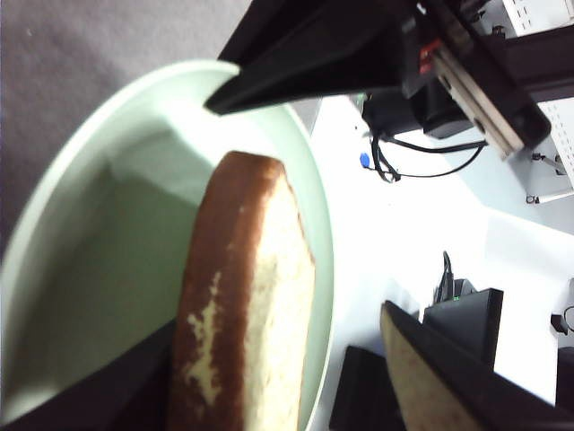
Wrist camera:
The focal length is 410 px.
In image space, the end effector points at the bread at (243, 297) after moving up.
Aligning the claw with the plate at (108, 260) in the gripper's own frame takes 64 millimetres left and 7 millimetres up.
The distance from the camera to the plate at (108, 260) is 140 millimetres.
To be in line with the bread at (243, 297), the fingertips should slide 11 millimetres left.
